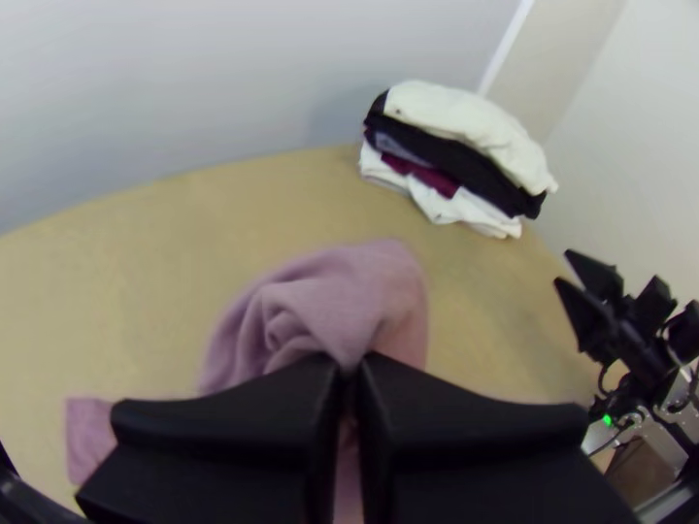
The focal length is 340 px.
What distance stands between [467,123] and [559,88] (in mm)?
1165

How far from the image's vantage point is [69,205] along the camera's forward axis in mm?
431

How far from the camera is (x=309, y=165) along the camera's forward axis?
22.41 inches

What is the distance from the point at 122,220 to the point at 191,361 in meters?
0.238

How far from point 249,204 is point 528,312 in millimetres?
472

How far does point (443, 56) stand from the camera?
706mm

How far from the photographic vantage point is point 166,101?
0.439m

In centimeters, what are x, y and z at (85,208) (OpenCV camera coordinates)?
(-39.6, -8.3, 38.5)

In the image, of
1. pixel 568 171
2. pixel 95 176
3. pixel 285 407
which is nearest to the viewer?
pixel 285 407

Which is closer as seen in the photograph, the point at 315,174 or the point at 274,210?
the point at 274,210

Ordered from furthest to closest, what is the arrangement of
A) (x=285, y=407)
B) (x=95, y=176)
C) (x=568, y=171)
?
(x=568, y=171) → (x=95, y=176) → (x=285, y=407)

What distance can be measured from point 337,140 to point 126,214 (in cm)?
50.5

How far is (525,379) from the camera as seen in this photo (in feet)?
1.336

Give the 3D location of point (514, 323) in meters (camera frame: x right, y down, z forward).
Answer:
(0.255, 0.095, 0.469)

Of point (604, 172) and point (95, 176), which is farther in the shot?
point (604, 172)

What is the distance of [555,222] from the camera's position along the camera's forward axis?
1643 millimetres

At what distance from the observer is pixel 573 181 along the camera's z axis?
1.480 meters

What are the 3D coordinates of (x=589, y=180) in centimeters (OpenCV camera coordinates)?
(126.1, -43.2, 139.3)

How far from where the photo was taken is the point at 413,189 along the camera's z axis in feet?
1.824

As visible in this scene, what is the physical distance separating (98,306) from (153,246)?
0.358ft

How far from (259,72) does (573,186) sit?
1.686 m

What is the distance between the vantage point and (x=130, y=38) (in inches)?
12.49

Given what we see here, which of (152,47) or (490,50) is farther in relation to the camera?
(490,50)
